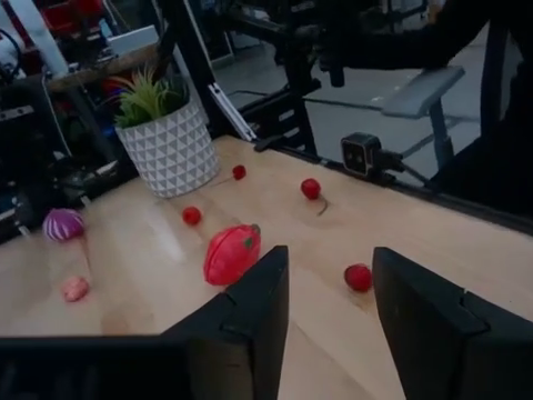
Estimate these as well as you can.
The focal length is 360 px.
Q: Let me know whether the white plant pot exceeds 0.06 meters in width. Reply YES or NO.
A: YES
Q: In this picture, how far from the camera is the cherry at (356, 273) in m? Tell me briefly.
A: I'd say 0.309 meters.
Q: What's the distance from my viewpoint to the white plant pot in m? Tell me briefly.
A: Depth: 0.548 meters.
